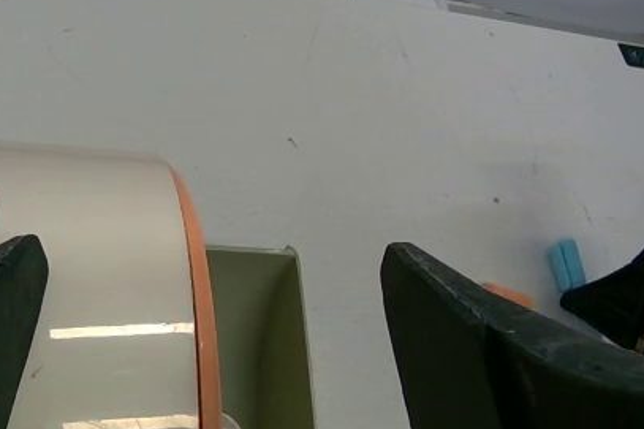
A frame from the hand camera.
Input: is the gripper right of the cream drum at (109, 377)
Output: Yes.
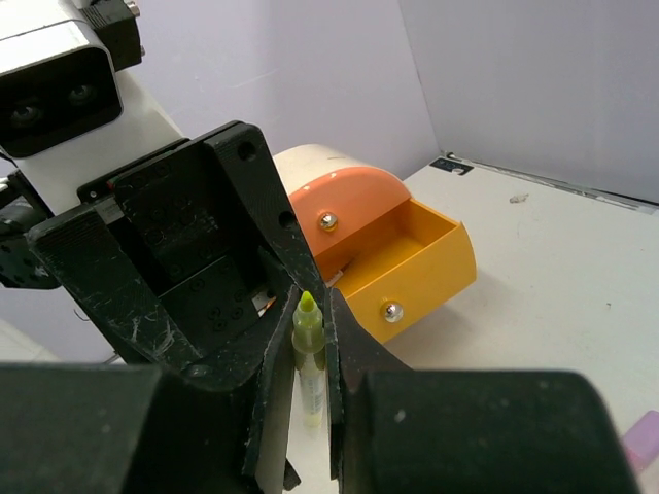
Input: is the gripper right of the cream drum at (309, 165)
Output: Yes.
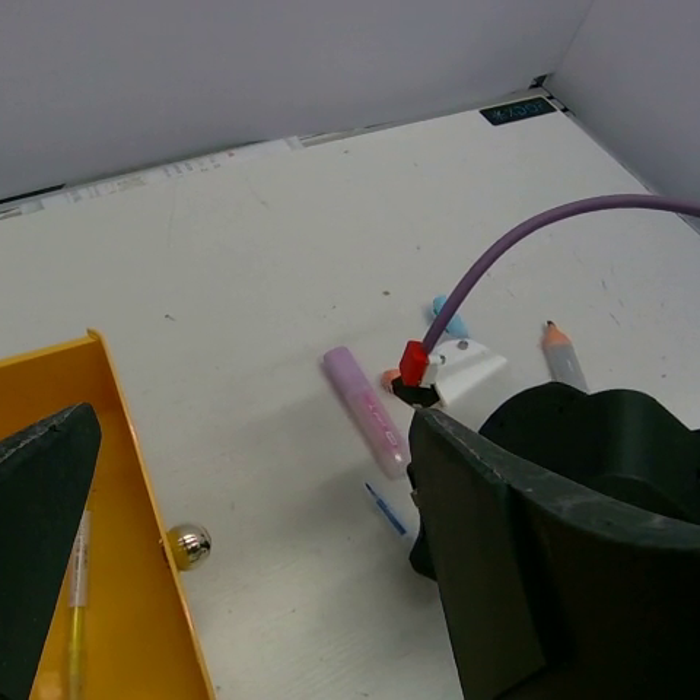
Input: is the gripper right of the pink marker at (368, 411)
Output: No.
